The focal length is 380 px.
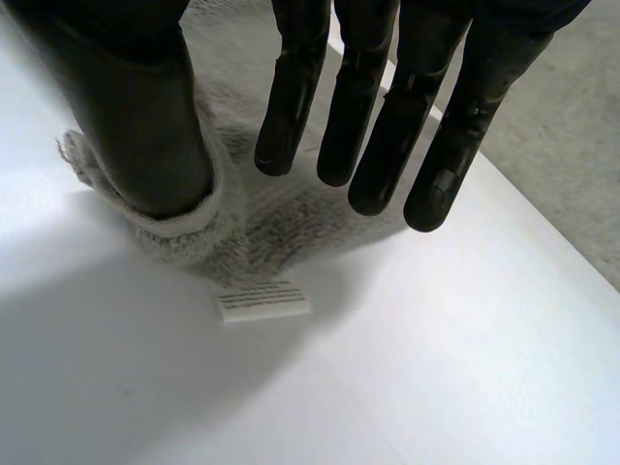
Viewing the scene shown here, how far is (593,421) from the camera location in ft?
0.816

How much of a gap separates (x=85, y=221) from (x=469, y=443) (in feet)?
0.621

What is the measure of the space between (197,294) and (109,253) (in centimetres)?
3.4

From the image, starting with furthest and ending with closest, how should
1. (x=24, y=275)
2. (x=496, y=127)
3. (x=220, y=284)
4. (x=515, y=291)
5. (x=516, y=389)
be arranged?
(x=496, y=127)
(x=515, y=291)
(x=516, y=389)
(x=220, y=284)
(x=24, y=275)

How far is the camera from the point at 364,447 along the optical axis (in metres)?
0.142

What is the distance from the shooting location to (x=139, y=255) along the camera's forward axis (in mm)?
141

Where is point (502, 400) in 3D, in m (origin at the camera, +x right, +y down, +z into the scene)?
(0.107, 0.094, 0.207)

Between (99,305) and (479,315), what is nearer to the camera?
(99,305)

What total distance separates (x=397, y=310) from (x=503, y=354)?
87 mm

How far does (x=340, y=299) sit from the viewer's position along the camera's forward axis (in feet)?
0.609

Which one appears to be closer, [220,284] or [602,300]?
[220,284]

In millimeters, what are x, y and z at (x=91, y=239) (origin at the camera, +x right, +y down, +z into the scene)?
(-77, 4, 136)

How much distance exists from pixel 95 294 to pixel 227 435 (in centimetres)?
6.2

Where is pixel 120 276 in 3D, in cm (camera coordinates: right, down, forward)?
(-6.5, 1.6, 13.2)

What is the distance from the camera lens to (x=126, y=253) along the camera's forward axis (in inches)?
5.47

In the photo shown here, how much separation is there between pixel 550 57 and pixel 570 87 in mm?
49

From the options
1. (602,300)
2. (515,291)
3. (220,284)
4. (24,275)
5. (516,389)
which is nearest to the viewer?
(24,275)

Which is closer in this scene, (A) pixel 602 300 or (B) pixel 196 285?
(B) pixel 196 285

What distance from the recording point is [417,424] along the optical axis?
6.43 inches

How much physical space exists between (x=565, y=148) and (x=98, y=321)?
621 millimetres

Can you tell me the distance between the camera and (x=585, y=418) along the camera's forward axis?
245 millimetres

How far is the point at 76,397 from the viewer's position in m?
0.104

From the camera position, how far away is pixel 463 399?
0.624 ft
